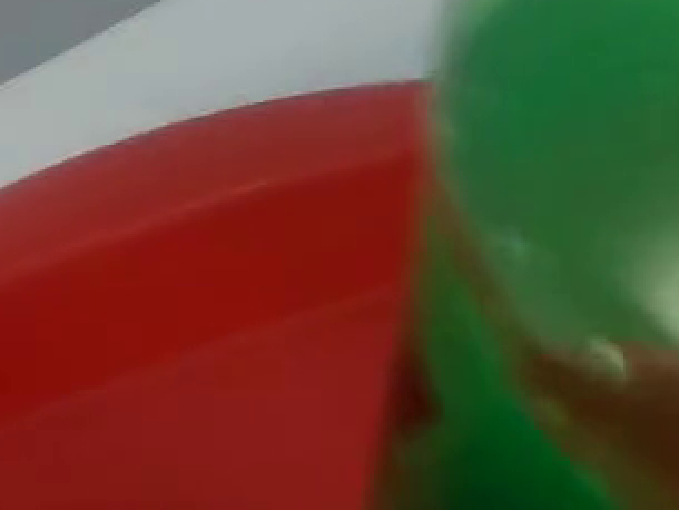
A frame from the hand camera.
Based on this photo, what's the distance between pixel (321, 52) and pixel (205, 408) (centimeters)?
10.6cm
Based on this photo, what's the distance between pixel (85, 508) and pixel (250, 312) (centimeters)?
5.0cm
Based on this photo, what's the distance between pixel (3, 168) and pixel (239, 397) (centimeters)?
8.0cm
Depth reading at pixel (250, 312) (centimeters)?
26.5cm
How far is pixel (3, 168) from where the picture was taken (centimeters)?
29.3cm
Camera-to-pixel (205, 408) range (centimeters)?
25.5cm
I'd like to know how much farther pixel (321, 52) is than pixel (105, 212) from where the camera is. (in centimeters)
7.3cm
